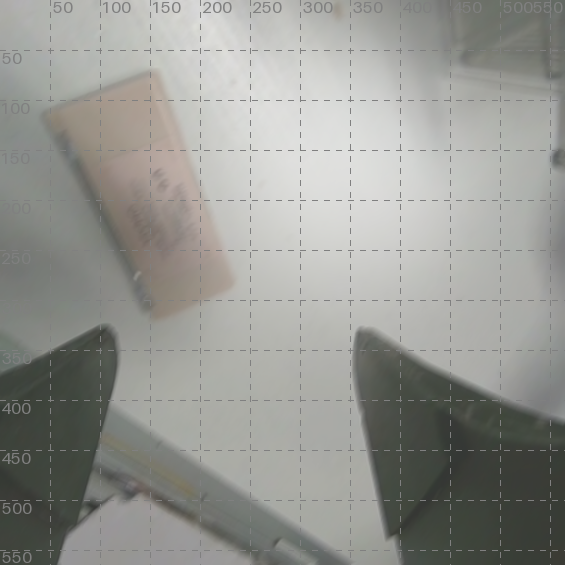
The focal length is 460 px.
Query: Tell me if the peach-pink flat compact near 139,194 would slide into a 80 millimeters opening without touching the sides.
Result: yes
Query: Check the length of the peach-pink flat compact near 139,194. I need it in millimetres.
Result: 105 millimeters
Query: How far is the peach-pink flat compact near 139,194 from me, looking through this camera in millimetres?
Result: 196 millimeters
